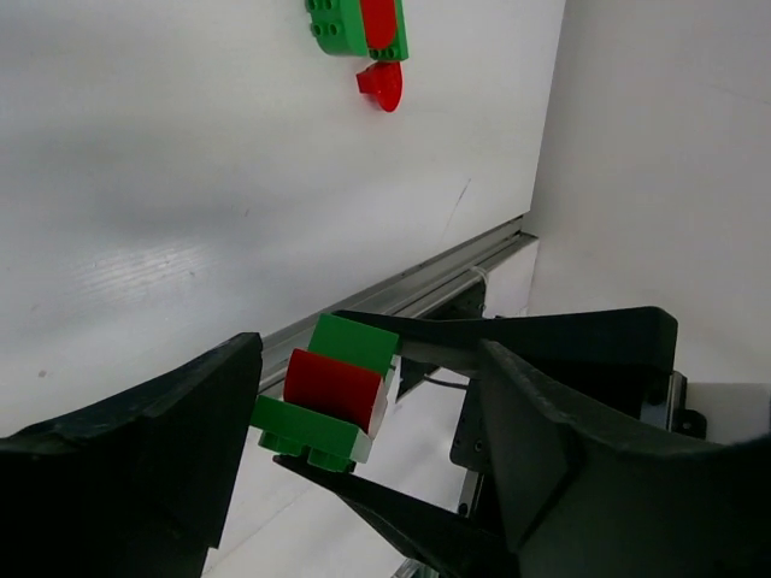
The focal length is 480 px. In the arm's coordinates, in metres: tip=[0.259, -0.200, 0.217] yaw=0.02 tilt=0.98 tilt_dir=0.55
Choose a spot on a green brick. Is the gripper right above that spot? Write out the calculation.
Green brick: at (357, 343)
Going straight down, the gripper lands at: (86, 223)
Offset right in the picture ≈ 0.018 m
Offset up in the picture ≈ -0.015 m
Picture right, in the arm's axes = (cos(yaw), sin(yaw)) = (cos(0.02), sin(0.02)) = (1.000, 0.020)
Picture up, in the arm's axes = (-sin(yaw), cos(yaw)) = (-0.020, 1.000)
Move = offset right × picture right + offset up × picture up = 0.018 × (1.000, 0.020) + (-0.015) × (-0.020, 1.000) = (0.018, -0.015) m
New position = tip + move = (0.259, -0.200) + (0.018, -0.015) = (0.277, -0.215) m
Length of the move = √(0.018² + (-0.015)²) = 0.023 m
Lined up (within 0.02 m)? 0.023 ≥ 0.02, so no
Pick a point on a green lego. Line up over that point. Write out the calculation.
Green lego: at (335, 18)
Going straight down, the gripper lands at: (86, 223)
Offset right in the picture ≈ 0.178 m
Offset up in the picture ≈ 0.110 m
Picture right, in the arm's axes = (cos(yaw), sin(yaw)) = (cos(0.02), sin(0.02)) = (1.000, 0.020)
Picture up, in the arm's axes = (-sin(yaw), cos(yaw)) = (-0.020, 1.000)
Move = offset right × picture right + offset up × picture up = 0.178 × (1.000, 0.020) + 0.110 × (-0.020, 1.000) = (0.176, 0.114) m
New position = tip + move = (0.259, -0.200) + (0.176, 0.114) = (0.435, -0.086) m
Length of the move = √(0.176² + 0.114²) = 0.210 m
Lined up to begin with (within 0.02 m)? 0.210 ≥ 0.02, so no
